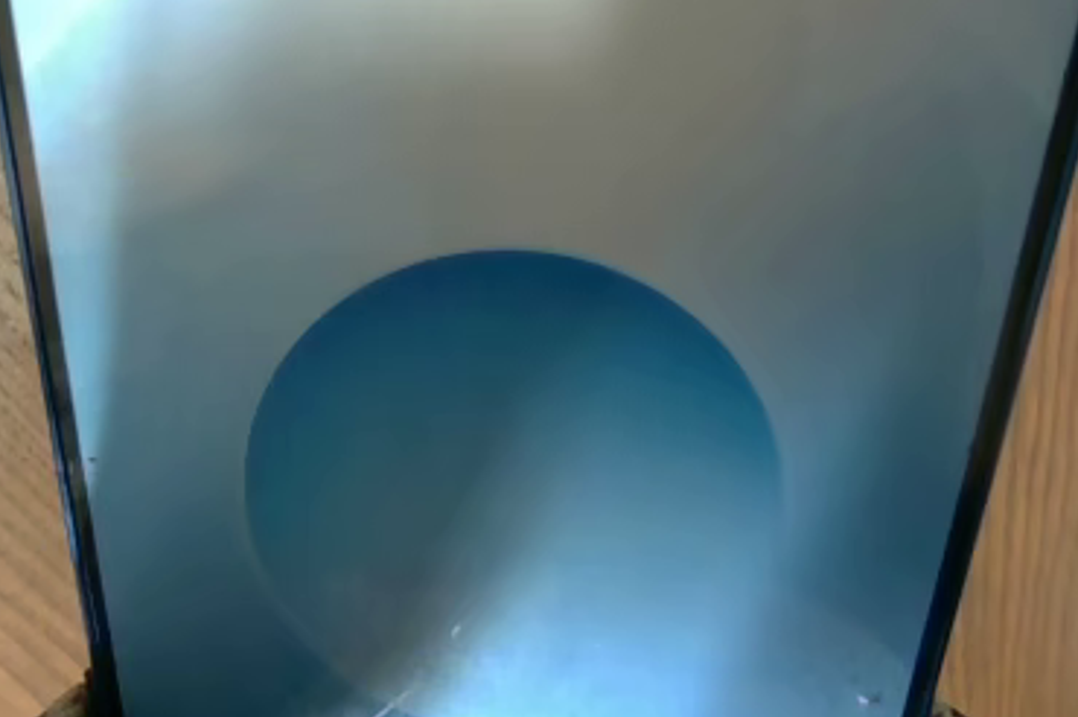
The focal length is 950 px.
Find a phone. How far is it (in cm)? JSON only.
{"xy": [543, 190], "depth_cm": 6.9}
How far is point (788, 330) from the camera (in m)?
0.073
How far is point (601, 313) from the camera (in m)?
0.073
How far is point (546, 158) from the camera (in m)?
0.068
